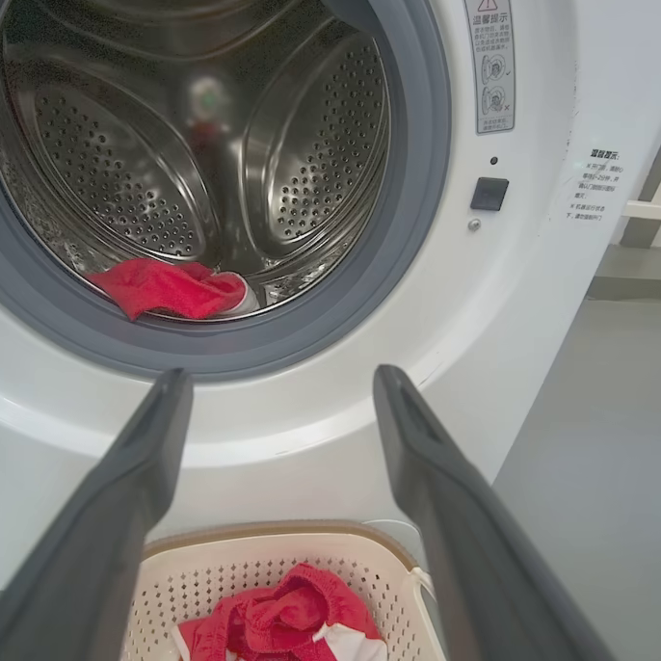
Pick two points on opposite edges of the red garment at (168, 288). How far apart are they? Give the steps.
Real size ≈ 12.9 cm
Endpoints: (102, 289), (245, 287)
Apparent size = √((245 − 102)² + (289 − 287)²) = 143 px
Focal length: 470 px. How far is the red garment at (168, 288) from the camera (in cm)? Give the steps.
Distance = focal length × real size / apparent size = 470 × 12.9 / 143 = 42.4 cm
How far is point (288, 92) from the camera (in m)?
0.59
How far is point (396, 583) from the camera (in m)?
0.45
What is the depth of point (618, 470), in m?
0.76
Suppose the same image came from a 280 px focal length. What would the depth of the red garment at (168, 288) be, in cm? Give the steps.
Distance = focal length × real size / apparent size = 280 × 12.9 / 143 = 25.3 cm
